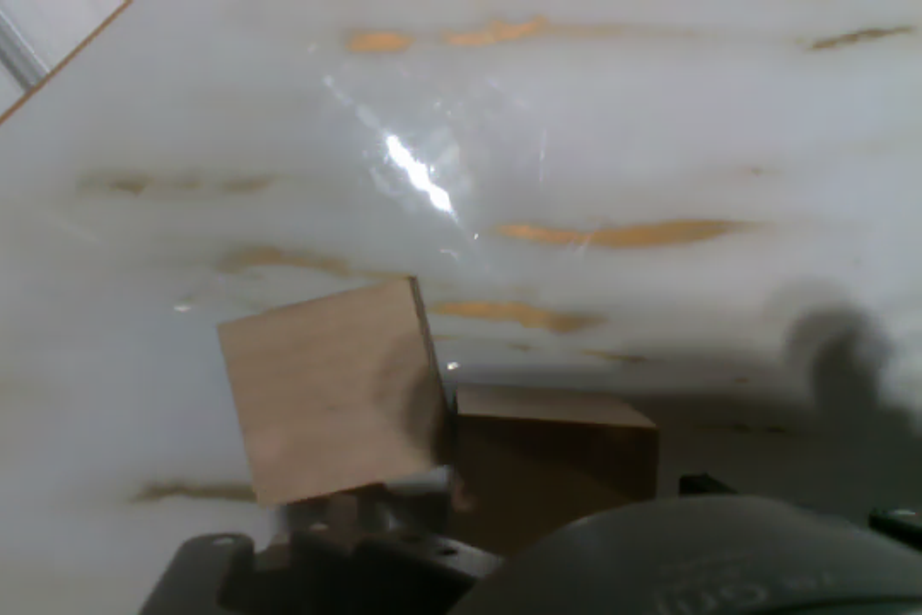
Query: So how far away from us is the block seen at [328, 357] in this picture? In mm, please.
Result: approx. 192 mm
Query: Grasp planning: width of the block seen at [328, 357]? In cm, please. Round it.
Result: approx. 5 cm
